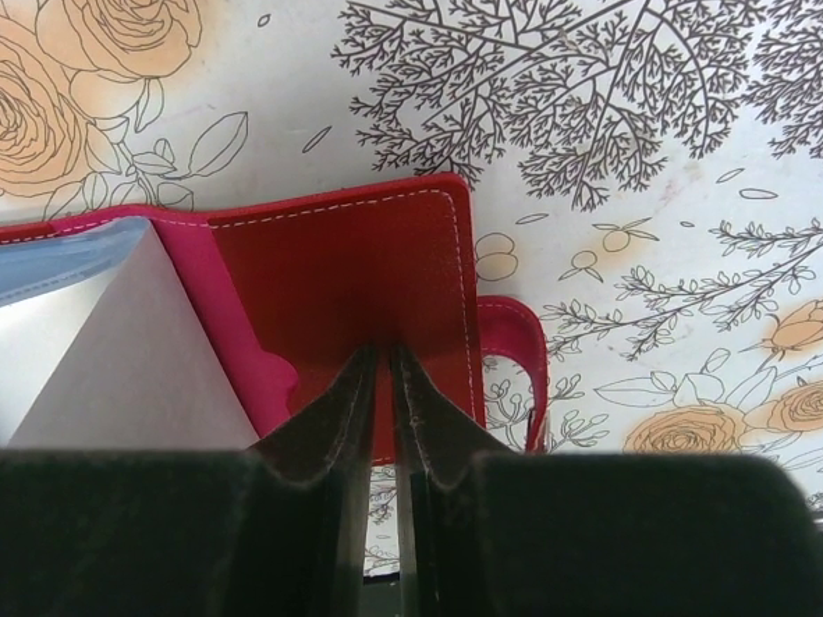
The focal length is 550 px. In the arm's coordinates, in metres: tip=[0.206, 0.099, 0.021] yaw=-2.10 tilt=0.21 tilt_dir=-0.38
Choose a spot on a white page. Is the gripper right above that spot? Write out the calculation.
White page: pixel (141, 348)
Where the gripper would land: (382, 357)
Error right in the picture ≈ -0.057 m
Error up in the picture ≈ 0.015 m
Picture right, in the arm's axes = (cos(yaw), sin(yaw)) = (cos(-2.10), sin(-2.10)) = (-0.505, -0.863)
Picture up, in the arm's axes = (-sin(yaw), cos(yaw)) = (0.863, -0.505)
Move = error right * picture right + error up * picture up = -0.057 * (-0.505, -0.863) + 0.015 * (0.863, -0.505) = (0.042, 0.042) m
Target = tip + move = (0.206, 0.099) + (0.042, 0.042) = (0.248, 0.141) m
Length of the move = sqrt(0.042^2 + 0.042^2) = 0.059 m
Lined up (within 0.02 m)? 0.059 >= 0.02, so no
